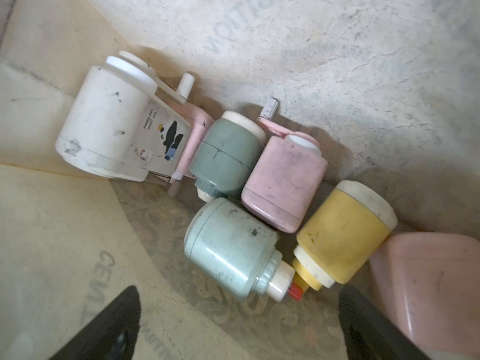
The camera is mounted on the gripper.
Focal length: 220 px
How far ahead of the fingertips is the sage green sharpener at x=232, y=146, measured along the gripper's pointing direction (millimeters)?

Estimated 138 millimeters.

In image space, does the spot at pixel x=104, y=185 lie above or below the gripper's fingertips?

In the 2D image, the spot at pixel x=104, y=185 is above the gripper's fingertips.

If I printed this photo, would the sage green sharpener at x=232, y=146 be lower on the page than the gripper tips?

No.

